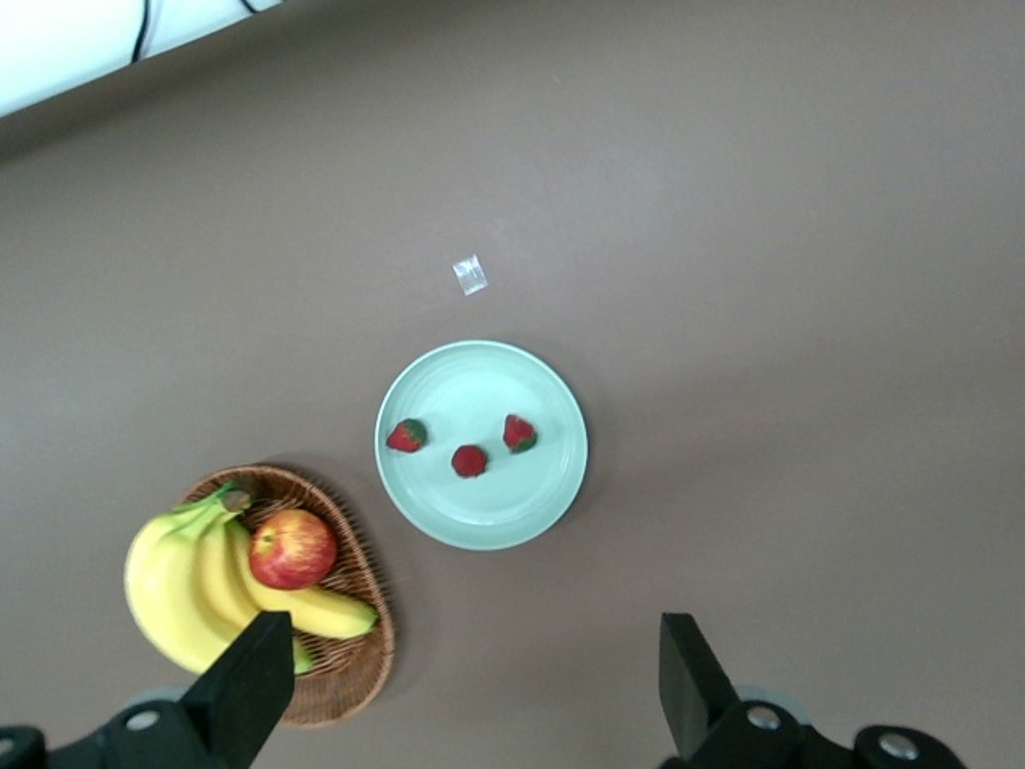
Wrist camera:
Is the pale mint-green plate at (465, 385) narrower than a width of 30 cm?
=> Yes.
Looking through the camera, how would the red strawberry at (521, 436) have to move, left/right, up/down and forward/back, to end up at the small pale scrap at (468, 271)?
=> Left by 4.9 cm, up by 15.2 cm, forward by 1.2 cm.
